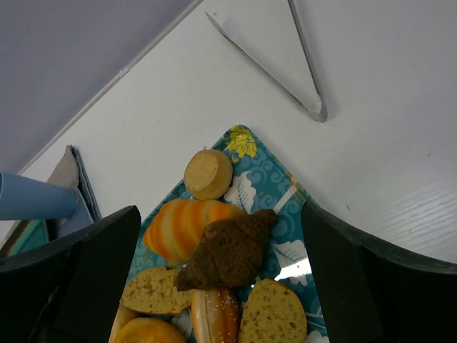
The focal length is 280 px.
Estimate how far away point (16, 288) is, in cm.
6.4
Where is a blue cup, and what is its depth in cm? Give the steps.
Location: (27, 199)
Edges: (38, 181), (38, 219)
Size in the image = 219 - 181 = 38 px
Physical size ~ 6.9 cm
Distance from the camera = focal length * physical size / size in the image = 280 * 6.9 / 38 = 50.8 cm
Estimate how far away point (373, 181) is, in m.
0.270
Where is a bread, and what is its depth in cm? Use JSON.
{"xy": [273, 314], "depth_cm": 25.9}
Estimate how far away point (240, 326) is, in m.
0.280
